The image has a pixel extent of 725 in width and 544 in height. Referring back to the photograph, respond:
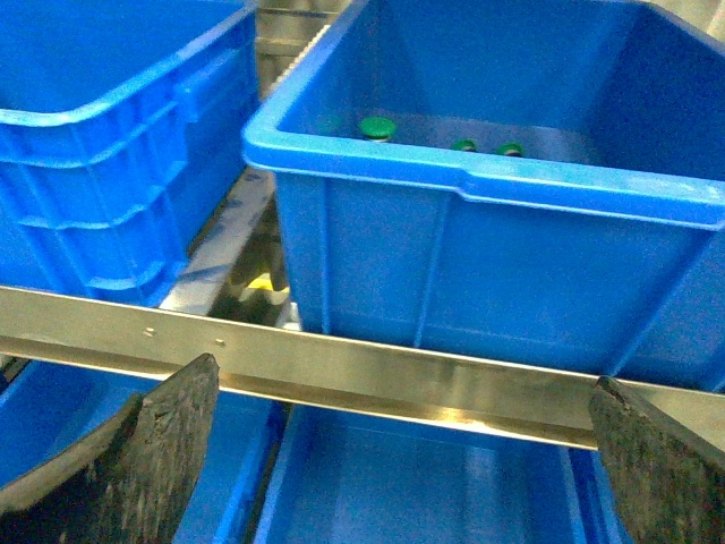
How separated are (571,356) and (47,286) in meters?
0.388

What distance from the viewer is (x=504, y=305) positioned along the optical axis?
0.912 ft

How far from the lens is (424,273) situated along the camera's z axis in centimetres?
27.1

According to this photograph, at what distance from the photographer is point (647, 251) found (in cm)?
23.1

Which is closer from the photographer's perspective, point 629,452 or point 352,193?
point 629,452

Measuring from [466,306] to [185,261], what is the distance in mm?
237

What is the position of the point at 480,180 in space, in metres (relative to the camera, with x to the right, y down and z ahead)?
(0.056, -0.045, 0.209)

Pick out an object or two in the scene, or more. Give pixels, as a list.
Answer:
- metal bar (397, 380)

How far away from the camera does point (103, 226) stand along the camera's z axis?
0.968 ft

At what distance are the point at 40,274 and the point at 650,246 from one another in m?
0.402

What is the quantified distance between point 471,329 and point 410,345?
4.6 cm

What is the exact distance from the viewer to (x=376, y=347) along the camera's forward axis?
0.289 meters

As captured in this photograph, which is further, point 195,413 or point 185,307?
point 185,307

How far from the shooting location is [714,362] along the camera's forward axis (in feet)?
0.941

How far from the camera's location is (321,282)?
11.54 inches

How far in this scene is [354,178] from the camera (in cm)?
22.3

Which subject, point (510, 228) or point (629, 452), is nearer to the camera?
point (629, 452)

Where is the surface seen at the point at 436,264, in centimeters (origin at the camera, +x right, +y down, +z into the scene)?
(4.4, -0.8, 26.2)
